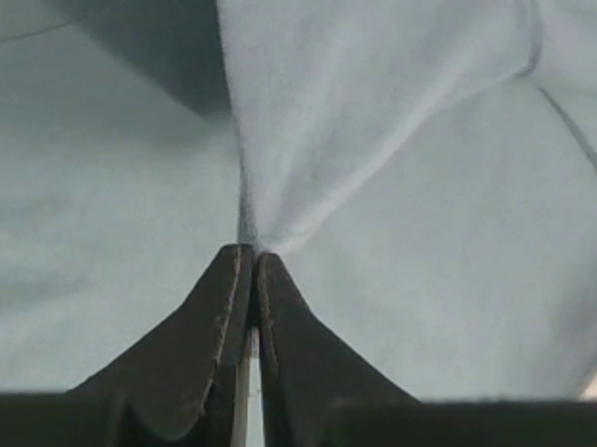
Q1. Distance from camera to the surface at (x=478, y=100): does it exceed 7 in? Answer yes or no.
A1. Yes

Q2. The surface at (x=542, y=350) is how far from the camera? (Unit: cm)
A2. 55.1 cm.

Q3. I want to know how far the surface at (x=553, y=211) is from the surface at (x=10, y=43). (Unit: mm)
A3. 348 mm or so.

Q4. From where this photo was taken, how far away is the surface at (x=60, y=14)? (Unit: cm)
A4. Close to 20.8 cm.

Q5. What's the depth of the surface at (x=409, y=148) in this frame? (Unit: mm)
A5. Roughly 339 mm.

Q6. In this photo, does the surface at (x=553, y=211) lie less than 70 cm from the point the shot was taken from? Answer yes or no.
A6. Yes

